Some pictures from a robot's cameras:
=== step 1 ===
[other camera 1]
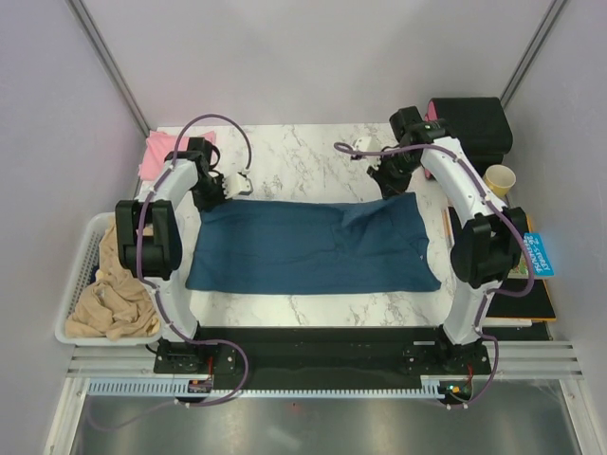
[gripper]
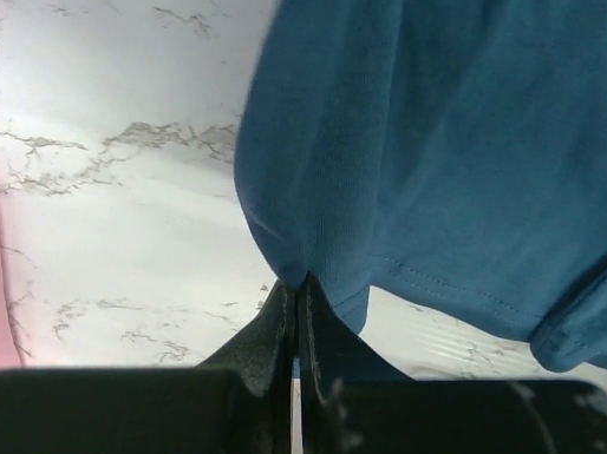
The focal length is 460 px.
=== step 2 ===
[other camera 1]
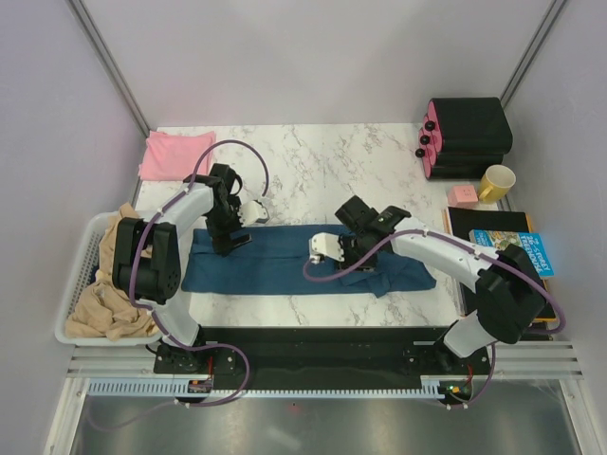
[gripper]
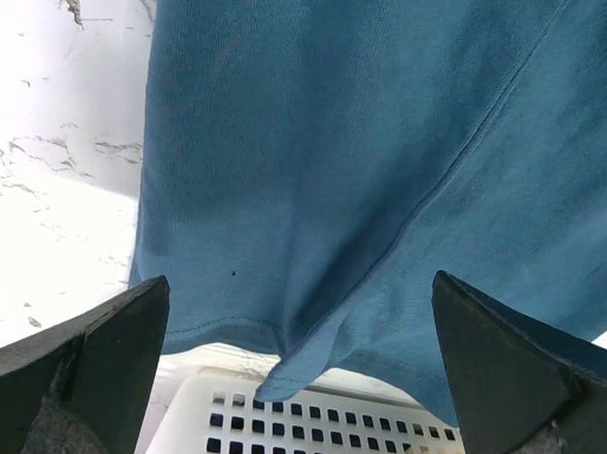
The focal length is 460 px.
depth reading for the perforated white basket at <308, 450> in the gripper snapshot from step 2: 227 mm.
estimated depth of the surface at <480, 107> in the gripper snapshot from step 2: 133 mm.
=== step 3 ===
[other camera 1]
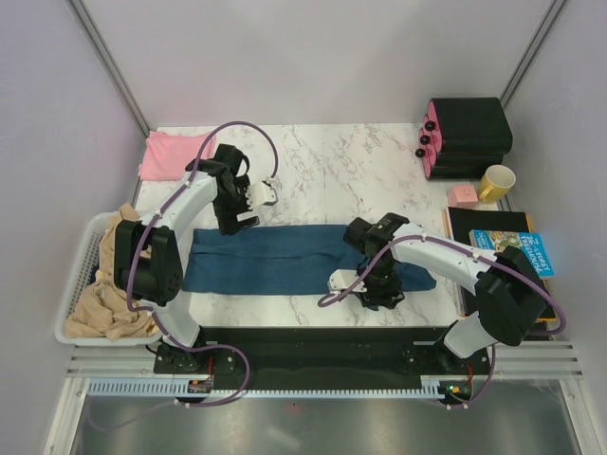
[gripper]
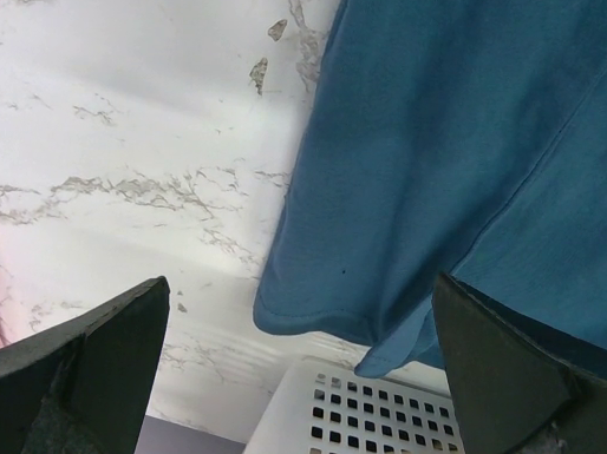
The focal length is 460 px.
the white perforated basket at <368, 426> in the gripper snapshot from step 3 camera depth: 268 mm.
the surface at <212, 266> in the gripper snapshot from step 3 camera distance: 275 mm.
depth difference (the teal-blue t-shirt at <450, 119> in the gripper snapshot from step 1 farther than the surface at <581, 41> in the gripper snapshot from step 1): 25 mm.
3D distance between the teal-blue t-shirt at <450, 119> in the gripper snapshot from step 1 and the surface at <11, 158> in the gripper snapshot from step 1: 178 mm.
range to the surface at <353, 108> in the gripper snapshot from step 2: 134 mm.
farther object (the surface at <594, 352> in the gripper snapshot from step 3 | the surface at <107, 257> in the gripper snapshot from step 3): The surface at <107, 257> in the gripper snapshot from step 3.
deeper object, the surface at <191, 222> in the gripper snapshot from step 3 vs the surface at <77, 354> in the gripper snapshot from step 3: The surface at <191, 222> in the gripper snapshot from step 3.
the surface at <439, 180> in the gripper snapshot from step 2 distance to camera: 147 mm.
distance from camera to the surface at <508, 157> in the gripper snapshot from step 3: 191 mm.
